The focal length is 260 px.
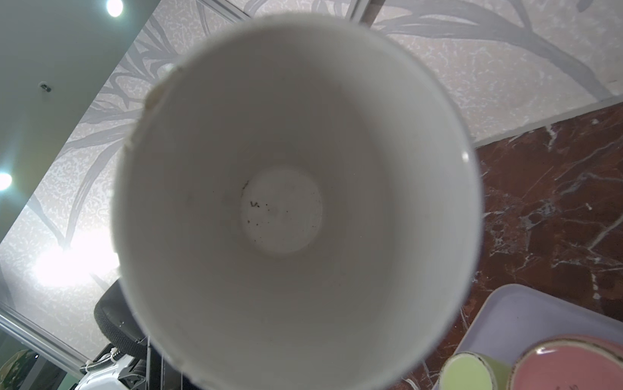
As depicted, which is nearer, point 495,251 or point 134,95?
point 495,251

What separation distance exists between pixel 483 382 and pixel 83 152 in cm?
96.1

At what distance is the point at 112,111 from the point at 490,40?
0.907 meters

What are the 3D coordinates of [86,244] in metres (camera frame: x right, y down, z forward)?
(-0.648, 0.132, 0.676)

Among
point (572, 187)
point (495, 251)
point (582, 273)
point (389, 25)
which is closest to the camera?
point (582, 273)

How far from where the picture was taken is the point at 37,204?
2.164 ft

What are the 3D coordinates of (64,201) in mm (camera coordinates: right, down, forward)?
(-710, 17, 671)

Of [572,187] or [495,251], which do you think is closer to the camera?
[572,187]

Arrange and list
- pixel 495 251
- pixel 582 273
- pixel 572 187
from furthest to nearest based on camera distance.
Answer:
1. pixel 495 251
2. pixel 572 187
3. pixel 582 273

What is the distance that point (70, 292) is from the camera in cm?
66.4

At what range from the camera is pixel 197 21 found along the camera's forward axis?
753mm

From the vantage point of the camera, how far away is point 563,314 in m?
0.303

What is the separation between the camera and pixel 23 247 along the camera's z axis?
64.9cm

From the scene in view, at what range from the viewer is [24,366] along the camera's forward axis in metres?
1.683

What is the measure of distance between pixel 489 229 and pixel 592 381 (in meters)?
0.334

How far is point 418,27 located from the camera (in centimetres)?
51.0

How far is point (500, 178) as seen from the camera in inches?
20.27

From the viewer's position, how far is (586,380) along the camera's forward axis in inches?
6.60

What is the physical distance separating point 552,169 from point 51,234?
44.83 inches

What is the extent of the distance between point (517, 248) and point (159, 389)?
1.531 ft

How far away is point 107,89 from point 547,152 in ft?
3.382

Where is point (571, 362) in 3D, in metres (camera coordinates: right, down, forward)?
(0.163, 0.099, 0.177)

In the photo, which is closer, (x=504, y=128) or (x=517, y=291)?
(x=517, y=291)
